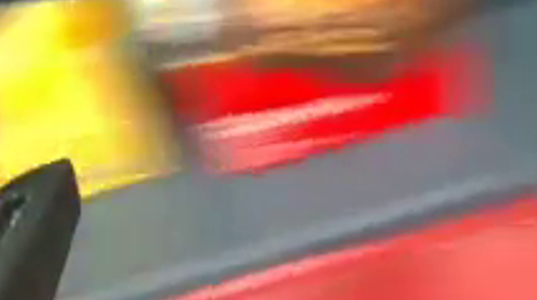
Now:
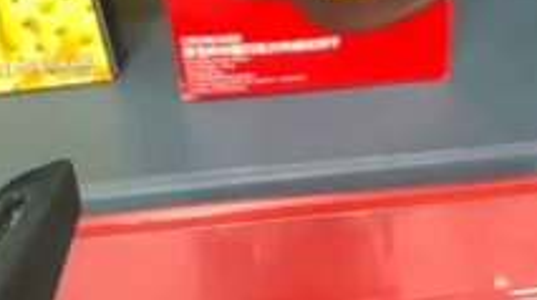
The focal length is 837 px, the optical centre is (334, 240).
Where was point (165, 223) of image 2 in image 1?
[223, 295]
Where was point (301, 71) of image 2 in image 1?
[328, 131]
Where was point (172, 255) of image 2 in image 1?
out of view
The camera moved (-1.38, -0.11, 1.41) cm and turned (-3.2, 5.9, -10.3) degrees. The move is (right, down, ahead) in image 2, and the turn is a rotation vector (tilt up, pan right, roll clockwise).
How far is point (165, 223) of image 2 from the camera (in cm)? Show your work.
In image 1: (223, 295)
Lens distortion: small
Corrected for the turn = (223, 295) rotated by (3.2, -5.9, 10.3) degrees = (130, 220)
Disparity in x = 130 - 165 = -35 px
Pixels from centre = 130 - 334 = -204 px
Depth = (focal length * move right - pixels from centre * move ahead) / disparity = (837 * (-1.38) - (-204) * 1.41) / (-35) = (-1155.06 - (-287.64)) / (-35) = -867.42 / (-35) = 24.8 cm
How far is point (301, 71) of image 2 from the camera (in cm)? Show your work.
In image 1: (328, 131)
Lens distortion: small
Corrected for the turn = (328, 131) rotated by (3.2, -5.9, 10.3) degrees = (266, 76)
Disparity in x = 266 - 301 = -35 px
Pixels from centre = 266 - 334 = -68 px
Depth = (focal length * move right - pixels from centre * move ahead) / disparity = (837 * (-1.38) - (-68) * 1.41) / (-35) = (-1155.06 - (-95.88)) / (-35) = -1059.18 / (-35) = 30.3 cm
